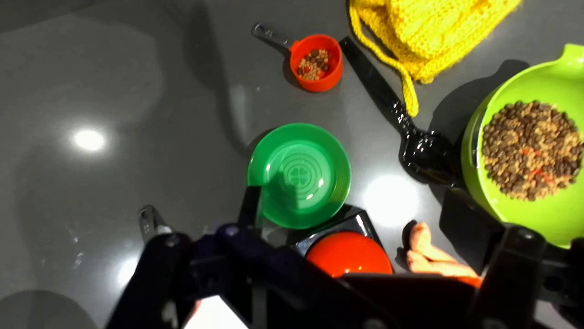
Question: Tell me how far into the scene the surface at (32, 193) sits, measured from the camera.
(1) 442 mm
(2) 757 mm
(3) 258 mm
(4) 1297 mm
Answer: 1

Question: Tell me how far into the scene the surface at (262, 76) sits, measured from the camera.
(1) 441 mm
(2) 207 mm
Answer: 1

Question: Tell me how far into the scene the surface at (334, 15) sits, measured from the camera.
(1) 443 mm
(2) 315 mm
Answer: 1

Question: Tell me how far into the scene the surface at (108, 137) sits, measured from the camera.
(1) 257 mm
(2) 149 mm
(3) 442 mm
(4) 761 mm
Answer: 3

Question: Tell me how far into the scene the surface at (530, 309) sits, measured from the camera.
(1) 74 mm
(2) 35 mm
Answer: 1

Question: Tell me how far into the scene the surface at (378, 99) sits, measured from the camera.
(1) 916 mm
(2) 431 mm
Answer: 2

